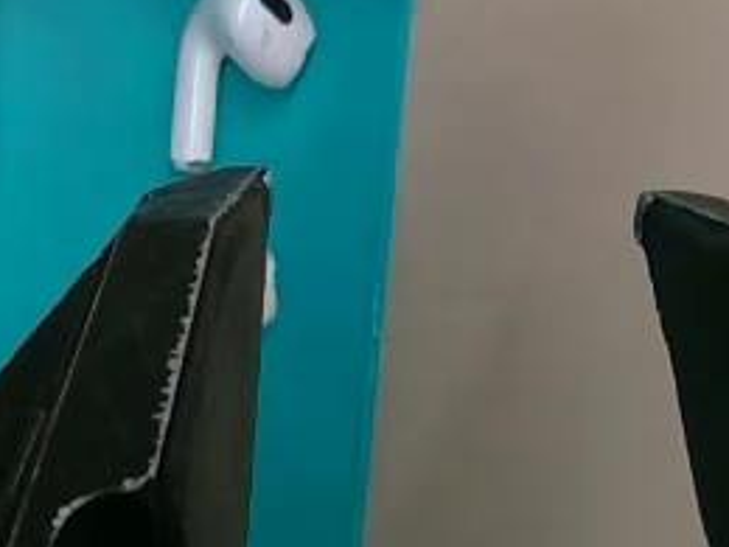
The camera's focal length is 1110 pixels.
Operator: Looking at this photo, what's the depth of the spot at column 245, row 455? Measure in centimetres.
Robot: 8.8 cm
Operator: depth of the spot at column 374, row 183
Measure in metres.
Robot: 0.178 m
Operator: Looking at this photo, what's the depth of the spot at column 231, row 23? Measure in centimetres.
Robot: 16.1 cm
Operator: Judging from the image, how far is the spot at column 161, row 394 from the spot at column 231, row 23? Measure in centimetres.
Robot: 10.4 cm
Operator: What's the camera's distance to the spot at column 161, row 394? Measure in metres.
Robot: 0.067 m
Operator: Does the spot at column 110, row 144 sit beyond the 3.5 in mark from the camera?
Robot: yes
